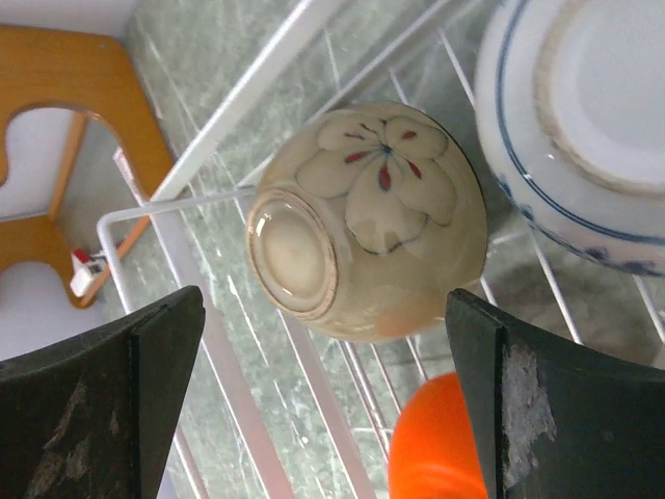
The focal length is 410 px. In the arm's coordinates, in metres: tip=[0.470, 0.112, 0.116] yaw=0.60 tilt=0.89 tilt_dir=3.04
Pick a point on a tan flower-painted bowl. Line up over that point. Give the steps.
Tan flower-painted bowl: pixel (368, 220)
Spot straight below the gripper: (331, 292)
Error right in the image ≈ 0.009 m
Error up in the image ≈ 0.028 m
Image right, in the arm's axes = (cos(yaw), sin(yaw)) = (cos(0.60), sin(0.60)) = (0.825, 0.565)
Image up, in the arm's axes = (-sin(yaw), cos(yaw)) = (-0.565, 0.825)
Move = error right * image right + error up * image up = 0.009 * (0.825, 0.565) + 0.028 * (-0.565, 0.825) = (-0.008, 0.028) m
New position = tip + move = (0.470, 0.112) + (-0.008, 0.028) = (0.462, 0.140) m
Distance to move = sqrt((-0.008)^2 + 0.028^2) = 0.029 m
Lined up already (within 0.02 m)? 0.029 >= 0.02, so no
